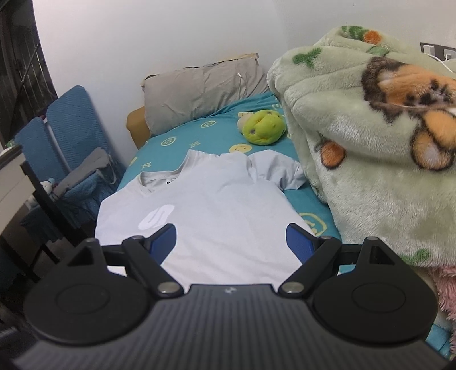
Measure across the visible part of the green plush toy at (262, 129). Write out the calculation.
Actual size ≈ 11.4 cm
Edge pixels: (259, 110), (265, 145)
Apparent size = √((265 - 259)² + (145 - 110)²) = 36 px
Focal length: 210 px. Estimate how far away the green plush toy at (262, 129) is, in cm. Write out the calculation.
Distance from the camera = focal length · actual size / apparent size = 210 · 11.4 / 36 = 66.5 cm
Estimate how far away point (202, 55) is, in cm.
113.9
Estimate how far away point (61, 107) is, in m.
1.023
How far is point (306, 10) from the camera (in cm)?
81.2
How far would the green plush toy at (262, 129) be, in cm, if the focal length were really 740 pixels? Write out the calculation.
Distance from the camera = focal length · actual size / apparent size = 740 · 11.4 / 36 = 234.3 cm
